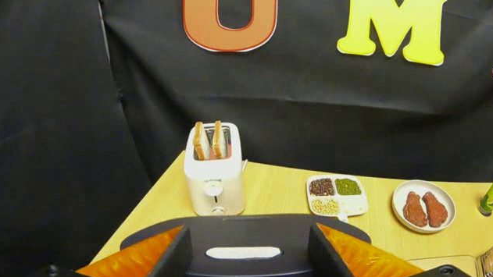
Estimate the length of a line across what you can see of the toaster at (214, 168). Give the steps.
Real span: about 11.3 cm
Opposite edges: (183, 170), (242, 167)
Apparent span = sqrt((242 - 183)^2 + (170 - 167)^2) = 59 px
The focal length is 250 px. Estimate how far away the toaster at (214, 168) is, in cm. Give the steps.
Depth = focal length * real span / apparent span = 250 * 11.3 / 59 = 47.9 cm
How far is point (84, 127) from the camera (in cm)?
66.8
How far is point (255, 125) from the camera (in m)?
0.77
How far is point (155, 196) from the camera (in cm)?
60.0
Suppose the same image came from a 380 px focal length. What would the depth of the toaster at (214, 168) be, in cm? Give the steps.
Depth = focal length * real span / apparent span = 380 * 11.3 / 59 = 72.8 cm
